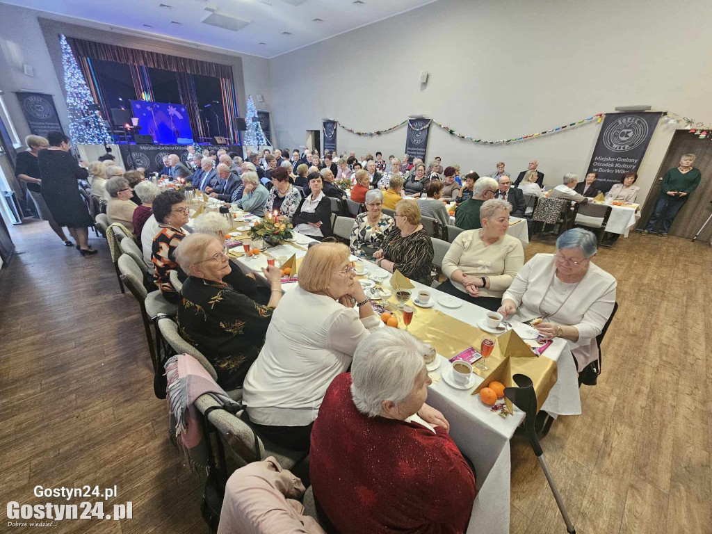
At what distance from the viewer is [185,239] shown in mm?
1562

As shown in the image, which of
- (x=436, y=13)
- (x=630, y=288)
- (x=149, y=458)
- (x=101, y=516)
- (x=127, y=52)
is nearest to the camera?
(x=101, y=516)

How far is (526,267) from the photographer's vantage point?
2.01 metres

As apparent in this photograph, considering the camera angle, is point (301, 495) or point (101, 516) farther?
point (101, 516)

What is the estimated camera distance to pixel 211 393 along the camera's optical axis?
1.12 meters

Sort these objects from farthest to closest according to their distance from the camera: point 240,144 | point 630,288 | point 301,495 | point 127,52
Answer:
point 240,144 → point 127,52 → point 630,288 → point 301,495

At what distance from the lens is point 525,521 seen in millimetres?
1524

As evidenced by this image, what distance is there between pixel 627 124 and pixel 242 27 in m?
11.2

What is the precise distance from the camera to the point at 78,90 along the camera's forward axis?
947 cm

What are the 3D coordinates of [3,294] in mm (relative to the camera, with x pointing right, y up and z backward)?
(-4186, -326, -3480)

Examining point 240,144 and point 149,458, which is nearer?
point 149,458

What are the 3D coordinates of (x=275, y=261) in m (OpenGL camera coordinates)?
(-0.68, 0.04, -2.48)

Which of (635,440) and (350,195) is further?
(350,195)

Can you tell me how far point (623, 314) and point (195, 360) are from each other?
4.31m

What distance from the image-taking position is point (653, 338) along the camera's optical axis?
2.97 m

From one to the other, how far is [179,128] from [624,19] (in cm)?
1378

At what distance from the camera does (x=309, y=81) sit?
39.4 ft

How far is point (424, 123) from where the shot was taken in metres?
8.75

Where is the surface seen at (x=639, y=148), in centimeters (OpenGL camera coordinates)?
(560, 235, -579)

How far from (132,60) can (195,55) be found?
7.38 ft

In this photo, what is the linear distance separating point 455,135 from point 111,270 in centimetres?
833

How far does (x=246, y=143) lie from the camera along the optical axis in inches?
537

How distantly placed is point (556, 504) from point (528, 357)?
90 cm
